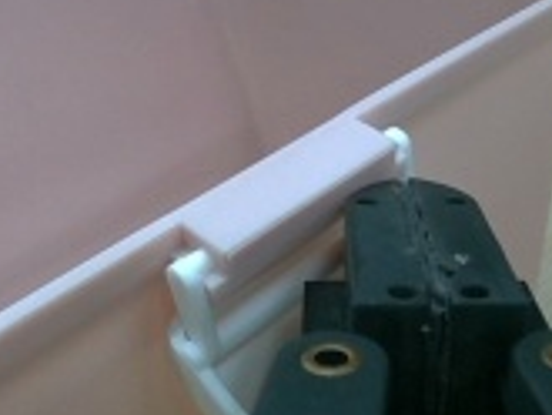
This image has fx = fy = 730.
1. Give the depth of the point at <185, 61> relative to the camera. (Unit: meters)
Approx. 0.276 m.
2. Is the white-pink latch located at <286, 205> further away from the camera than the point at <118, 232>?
No.
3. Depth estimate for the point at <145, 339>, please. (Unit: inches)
Approx. 3.8 in.
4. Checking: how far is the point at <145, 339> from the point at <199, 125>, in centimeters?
Approx. 20.2 cm.
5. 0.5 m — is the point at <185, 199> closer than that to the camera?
Yes.
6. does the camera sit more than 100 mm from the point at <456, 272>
No.
